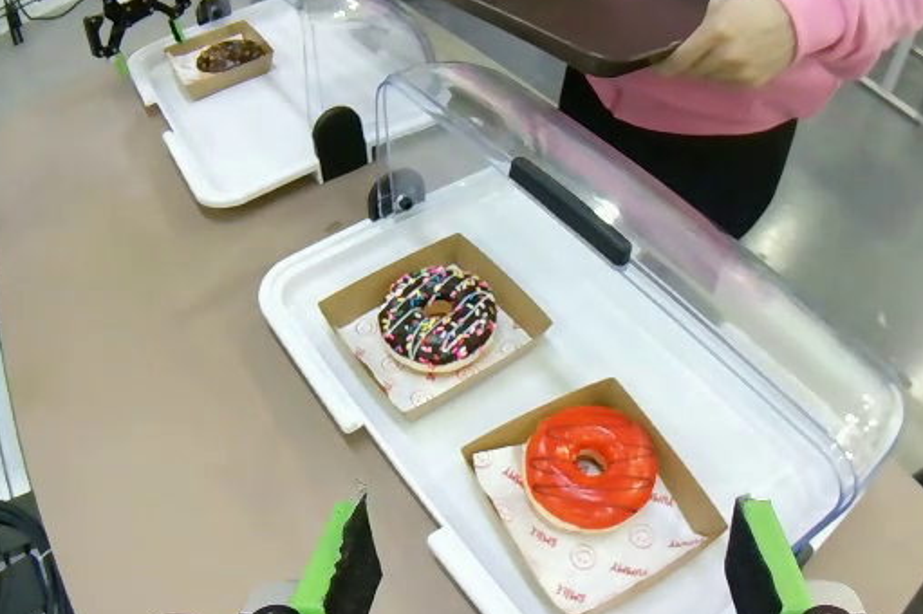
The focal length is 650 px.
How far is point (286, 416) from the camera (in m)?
0.477
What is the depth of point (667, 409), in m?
0.502
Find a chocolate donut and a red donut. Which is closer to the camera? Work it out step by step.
Chocolate donut: at (438, 315), depth ≈ 50.4 cm
Red donut: at (591, 463), depth ≈ 44.6 cm
Depths: 44.6 < 50.4
Closer to the camera: red donut
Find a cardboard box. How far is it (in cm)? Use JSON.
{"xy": [345, 306], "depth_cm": 51.9}
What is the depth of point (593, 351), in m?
0.530
